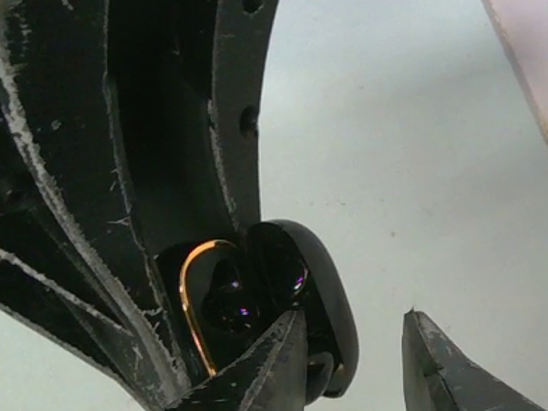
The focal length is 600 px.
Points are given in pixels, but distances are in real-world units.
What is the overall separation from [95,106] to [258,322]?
0.221 ft

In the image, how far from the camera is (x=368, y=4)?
61.1 centimetres

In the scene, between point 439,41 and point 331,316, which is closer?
point 331,316

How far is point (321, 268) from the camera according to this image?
0.156m

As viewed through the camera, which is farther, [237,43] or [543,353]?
[543,353]

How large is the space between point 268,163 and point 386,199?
0.120 metres

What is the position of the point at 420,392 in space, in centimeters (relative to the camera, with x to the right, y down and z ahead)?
(2.4, 3.1, 9.5)

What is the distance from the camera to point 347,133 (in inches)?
22.19

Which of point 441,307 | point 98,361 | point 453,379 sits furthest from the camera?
point 441,307

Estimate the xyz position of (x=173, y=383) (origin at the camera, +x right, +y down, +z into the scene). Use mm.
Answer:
(-25, 45, 153)

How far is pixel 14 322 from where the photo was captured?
424 millimetres

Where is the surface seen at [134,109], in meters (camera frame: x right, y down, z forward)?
(-0.036, -0.025, 0.168)

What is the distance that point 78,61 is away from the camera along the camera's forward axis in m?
0.121

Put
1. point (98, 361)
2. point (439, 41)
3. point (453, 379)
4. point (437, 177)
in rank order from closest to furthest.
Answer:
point (453, 379) < point (98, 361) < point (437, 177) < point (439, 41)

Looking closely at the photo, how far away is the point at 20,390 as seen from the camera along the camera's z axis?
16.32 inches

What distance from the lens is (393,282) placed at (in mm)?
541

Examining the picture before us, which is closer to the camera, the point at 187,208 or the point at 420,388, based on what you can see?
the point at 420,388

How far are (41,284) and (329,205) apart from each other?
382 millimetres

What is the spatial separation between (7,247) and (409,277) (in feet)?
1.431

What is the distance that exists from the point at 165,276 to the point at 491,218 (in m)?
0.517

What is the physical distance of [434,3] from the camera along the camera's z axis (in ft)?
2.131

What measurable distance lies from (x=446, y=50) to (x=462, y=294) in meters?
0.264

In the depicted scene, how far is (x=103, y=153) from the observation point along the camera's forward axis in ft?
0.439
